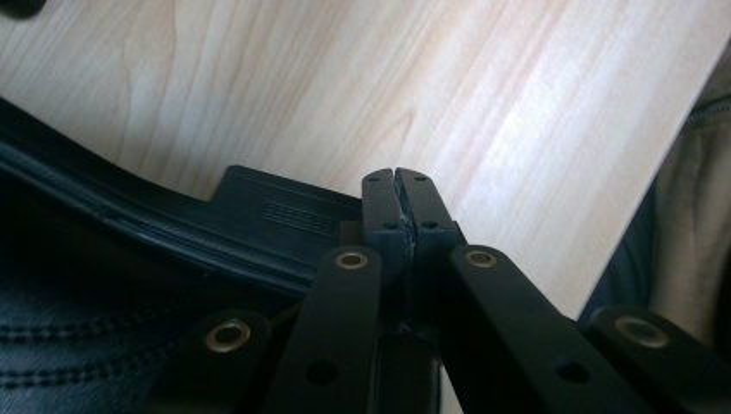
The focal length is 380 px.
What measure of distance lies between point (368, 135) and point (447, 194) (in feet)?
0.160

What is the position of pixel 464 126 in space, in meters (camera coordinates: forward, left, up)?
(0.186, -0.049, 0.040)

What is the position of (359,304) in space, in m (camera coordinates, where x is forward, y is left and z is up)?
(0.065, 0.001, -0.017)

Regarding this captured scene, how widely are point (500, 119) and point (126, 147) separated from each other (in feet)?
0.597

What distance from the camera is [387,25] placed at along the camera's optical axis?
0.182 meters

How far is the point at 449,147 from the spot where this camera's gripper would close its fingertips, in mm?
86

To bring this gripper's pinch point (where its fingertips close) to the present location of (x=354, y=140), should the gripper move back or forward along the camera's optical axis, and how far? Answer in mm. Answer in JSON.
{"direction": "forward", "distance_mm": 71}

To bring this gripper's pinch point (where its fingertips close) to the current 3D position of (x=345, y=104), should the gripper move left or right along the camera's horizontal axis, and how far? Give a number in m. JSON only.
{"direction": "left", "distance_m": 0.020}

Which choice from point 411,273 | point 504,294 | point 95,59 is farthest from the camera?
point 95,59

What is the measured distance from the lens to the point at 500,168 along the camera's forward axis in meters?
0.187

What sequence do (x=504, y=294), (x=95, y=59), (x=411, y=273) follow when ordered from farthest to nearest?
(x=95, y=59) → (x=411, y=273) → (x=504, y=294)

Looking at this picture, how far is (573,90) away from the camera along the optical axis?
0.618 feet

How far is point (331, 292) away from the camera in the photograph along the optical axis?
0.069 metres

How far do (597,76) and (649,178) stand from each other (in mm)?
59

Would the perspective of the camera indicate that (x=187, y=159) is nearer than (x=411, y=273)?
No

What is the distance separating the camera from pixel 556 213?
19.0cm

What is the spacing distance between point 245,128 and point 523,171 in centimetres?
13.9

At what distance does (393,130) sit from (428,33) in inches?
1.99

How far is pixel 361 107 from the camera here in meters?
0.182

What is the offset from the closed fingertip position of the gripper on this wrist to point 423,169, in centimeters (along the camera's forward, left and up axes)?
(7.3, -1.9, 2.0)

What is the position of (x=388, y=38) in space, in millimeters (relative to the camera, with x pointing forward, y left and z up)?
(182, -11, 82)

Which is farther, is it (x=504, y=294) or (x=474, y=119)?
(x=474, y=119)

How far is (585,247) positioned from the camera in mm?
191

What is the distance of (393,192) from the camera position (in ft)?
0.370

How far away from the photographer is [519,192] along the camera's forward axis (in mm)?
188

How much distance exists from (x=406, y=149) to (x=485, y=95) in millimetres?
48

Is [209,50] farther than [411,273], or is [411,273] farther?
[209,50]
